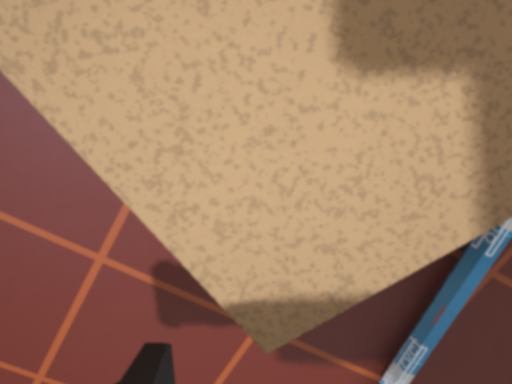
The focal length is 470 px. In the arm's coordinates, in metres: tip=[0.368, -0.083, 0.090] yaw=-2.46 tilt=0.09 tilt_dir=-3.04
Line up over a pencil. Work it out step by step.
Pencil: pixel (445, 308)
Where the gripper would land: (350, 284)
Error right in the picture ≈ 0.030 m
Error up in the picture ≈ -0.005 m
Picture right, in the arm's axes = (cos(yaw), sin(yaw)) = (cos(-2.46), sin(-2.46)) = (-0.777, -0.630)
Picture up, in the arm's axes = (-sin(yaw), cos(yaw)) = (0.630, -0.777)
Move = error right * picture right + error up * picture up = 0.030 * (-0.777, -0.630) + (-0.005) * (0.630, -0.777) = (-0.026, -0.015) m
Target = tip + move = (0.368, -0.083) + (-0.026, -0.015) = (0.342, -0.098) m
Length of the move = sqrt((-0.026)^2 + (-0.015)^2) = 0.030 m
Lined up to begin with (within 0.02 m)? 0.030 >= 0.02, so no
